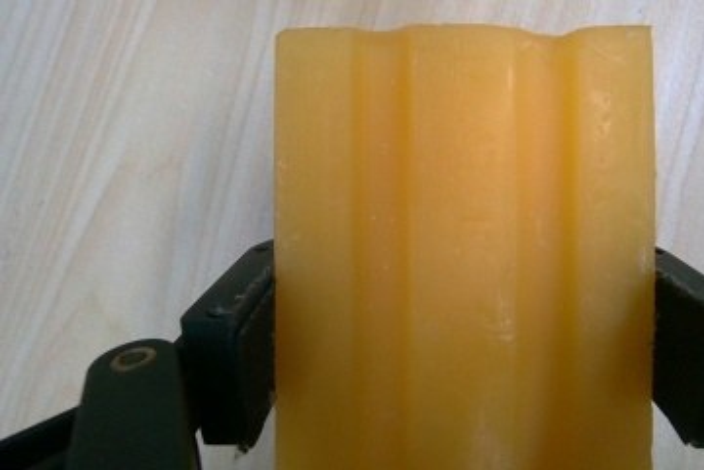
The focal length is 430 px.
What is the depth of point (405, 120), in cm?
7.4
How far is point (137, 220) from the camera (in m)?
0.14
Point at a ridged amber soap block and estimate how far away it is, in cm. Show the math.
Pixel: (460, 243)
Opposite edges: (276, 247), (654, 247)
Size in pixels = 654 - 276 = 378 px
True size ≈ 6.7 cm
Depth = focal length · true size / size in pixels = 430 · 6.7 / 378 = 7.6 cm
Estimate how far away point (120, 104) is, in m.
0.14
